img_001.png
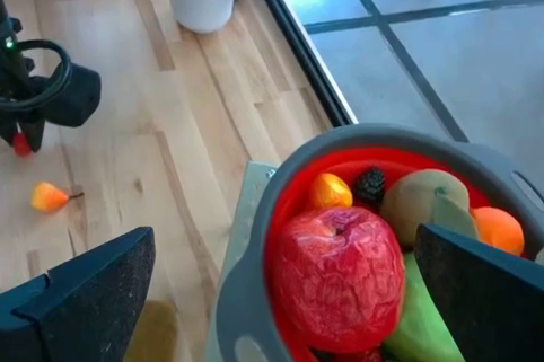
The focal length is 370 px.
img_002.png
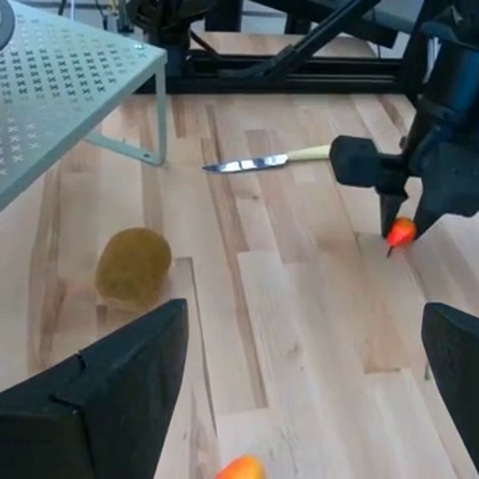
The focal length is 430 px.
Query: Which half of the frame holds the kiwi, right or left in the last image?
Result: Left.
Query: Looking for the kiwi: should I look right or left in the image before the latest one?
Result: Right.
